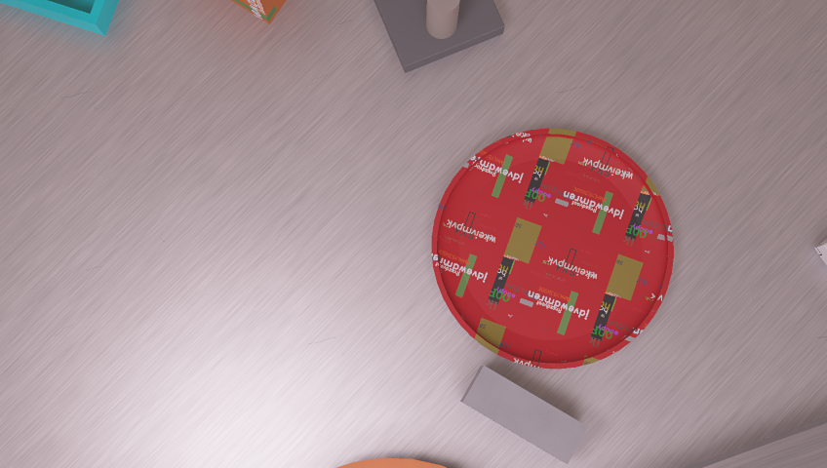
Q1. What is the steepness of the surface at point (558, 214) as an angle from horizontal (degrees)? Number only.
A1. 0

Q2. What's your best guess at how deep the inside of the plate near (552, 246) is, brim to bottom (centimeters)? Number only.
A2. 1.0

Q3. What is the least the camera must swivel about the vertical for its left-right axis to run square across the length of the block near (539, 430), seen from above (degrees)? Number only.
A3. 61

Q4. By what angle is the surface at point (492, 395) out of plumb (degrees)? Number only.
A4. 90

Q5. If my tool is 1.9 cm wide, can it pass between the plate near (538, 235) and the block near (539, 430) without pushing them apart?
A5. no

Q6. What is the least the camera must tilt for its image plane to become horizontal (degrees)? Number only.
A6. 8

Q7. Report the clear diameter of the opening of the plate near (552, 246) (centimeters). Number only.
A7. 16.3

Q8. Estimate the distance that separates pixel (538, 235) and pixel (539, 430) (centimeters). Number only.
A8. 13.9

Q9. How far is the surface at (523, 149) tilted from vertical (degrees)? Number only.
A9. 70

